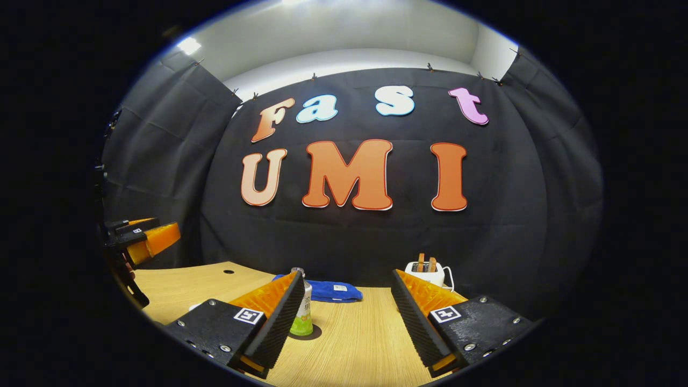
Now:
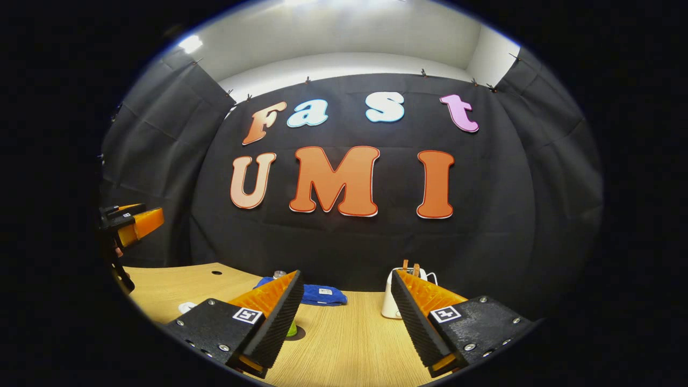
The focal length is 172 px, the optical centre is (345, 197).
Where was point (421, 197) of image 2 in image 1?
[435, 189]
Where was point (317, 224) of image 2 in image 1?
[331, 219]
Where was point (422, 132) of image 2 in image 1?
[434, 124]
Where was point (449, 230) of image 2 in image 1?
[463, 223]
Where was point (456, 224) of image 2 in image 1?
[470, 216]
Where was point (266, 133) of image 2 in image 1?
[275, 130]
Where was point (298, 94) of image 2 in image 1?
[305, 91]
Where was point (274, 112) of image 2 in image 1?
[282, 108]
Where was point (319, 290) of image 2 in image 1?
[334, 287]
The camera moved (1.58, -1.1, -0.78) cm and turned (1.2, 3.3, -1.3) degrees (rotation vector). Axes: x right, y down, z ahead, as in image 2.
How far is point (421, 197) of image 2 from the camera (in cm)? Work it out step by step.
Same point in image 1: (435, 189)
Lens distortion: too large to triangulate
Depth: about 56.4 cm
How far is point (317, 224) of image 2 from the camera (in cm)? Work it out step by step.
Same point in image 1: (331, 219)
Lens distortion: small
With the camera's turn undone = (331, 219) rotated by (-1.2, -3.3, 1.3) degrees = (320, 222)
Shift in x = 320 - 317 = 3 px, too small to triangulate
Depth: about 62.4 cm
